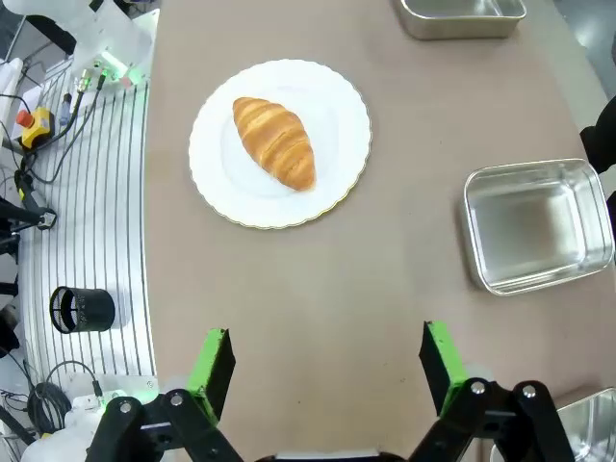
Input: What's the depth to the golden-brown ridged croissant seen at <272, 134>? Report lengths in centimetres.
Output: 36.4 cm
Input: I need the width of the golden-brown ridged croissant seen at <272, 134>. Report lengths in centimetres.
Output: 6.5 cm
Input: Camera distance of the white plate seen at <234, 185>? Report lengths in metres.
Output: 0.398 m
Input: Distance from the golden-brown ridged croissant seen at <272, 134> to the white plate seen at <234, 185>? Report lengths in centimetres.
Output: 7.8 cm
